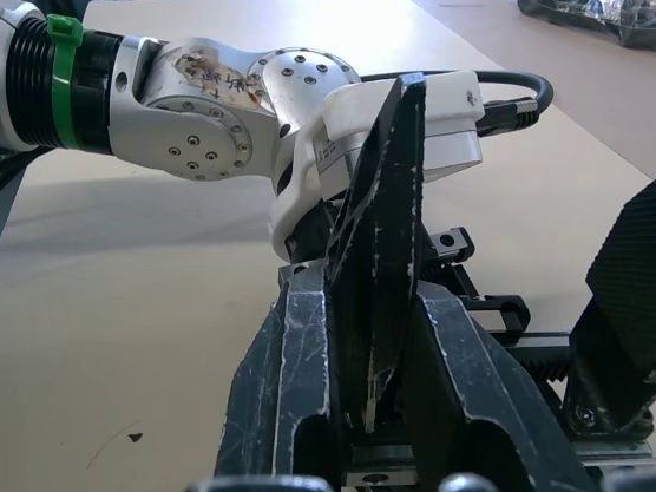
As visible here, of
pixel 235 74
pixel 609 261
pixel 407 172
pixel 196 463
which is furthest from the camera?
pixel 235 74

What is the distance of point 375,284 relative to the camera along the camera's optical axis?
7.7 cm

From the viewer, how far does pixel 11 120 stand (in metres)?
0.20

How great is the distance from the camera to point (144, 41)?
0.20 meters

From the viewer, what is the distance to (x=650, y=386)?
0.326 ft

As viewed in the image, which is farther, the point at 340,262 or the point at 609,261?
the point at 609,261

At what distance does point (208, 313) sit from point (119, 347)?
0.04m

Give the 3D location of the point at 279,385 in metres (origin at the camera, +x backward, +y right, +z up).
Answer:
(-0.063, -0.006, -0.019)

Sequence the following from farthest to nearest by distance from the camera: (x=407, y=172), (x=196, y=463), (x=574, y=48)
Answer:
1. (x=574, y=48)
2. (x=196, y=463)
3. (x=407, y=172)

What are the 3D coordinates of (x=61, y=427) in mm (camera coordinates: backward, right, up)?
(-176, -100, -68)

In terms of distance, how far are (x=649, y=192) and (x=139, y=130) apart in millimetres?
190

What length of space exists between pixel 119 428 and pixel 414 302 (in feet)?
0.48

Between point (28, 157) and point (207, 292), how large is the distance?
0.389 feet

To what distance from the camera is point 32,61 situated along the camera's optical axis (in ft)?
0.62

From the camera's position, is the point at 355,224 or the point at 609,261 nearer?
the point at 355,224

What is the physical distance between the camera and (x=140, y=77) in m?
0.20

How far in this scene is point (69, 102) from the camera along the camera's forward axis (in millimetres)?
195

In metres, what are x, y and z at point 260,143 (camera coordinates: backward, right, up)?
(-0.213, -0.031, 0.047)

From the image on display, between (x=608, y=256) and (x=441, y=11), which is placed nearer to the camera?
(x=608, y=256)

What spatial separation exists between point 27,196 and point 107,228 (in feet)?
0.21

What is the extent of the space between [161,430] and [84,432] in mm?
28

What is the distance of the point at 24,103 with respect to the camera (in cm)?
19.3

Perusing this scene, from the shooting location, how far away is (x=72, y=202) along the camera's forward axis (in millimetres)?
277
